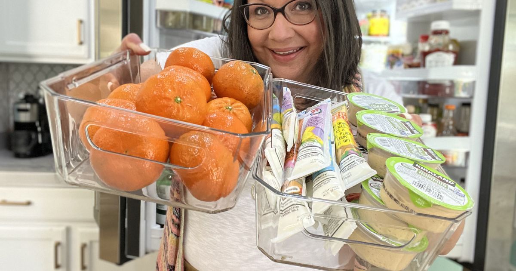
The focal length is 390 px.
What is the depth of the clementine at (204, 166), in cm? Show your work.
Edges: (183, 134), (226, 196)
True size ≈ 7.8 cm
Size in pixels = sqrt((226 - 183)^2 + (196 - 134)^2) = 75 px
Depth = focal length * true size / size in pixels = 390 * 7.8 / 75 = 40.6 cm
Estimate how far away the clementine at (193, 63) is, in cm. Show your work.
Edges: (169, 55), (215, 71)
True size ≈ 7.4 cm
Size in pixels = sqrt((215 - 169)^2 + (71 - 55)^2) = 49 px
Depth = focal length * true size / size in pixels = 390 * 7.4 / 49 = 58.9 cm
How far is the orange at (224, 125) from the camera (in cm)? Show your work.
Edges: (207, 114), (247, 150)
True size ≈ 6.0 cm
Size in pixels = sqrt((247 - 207)^2 + (150 - 114)^2) = 54 px
Depth = focal length * true size / size in pixels = 390 * 6.0 / 54 = 43.3 cm
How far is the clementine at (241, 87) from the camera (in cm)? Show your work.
Edges: (212, 85), (263, 85)
True size ≈ 7.2 cm
Size in pixels = 263 - 212 = 51 px
Depth = focal length * true size / size in pixels = 390 * 7.2 / 51 = 55.1 cm
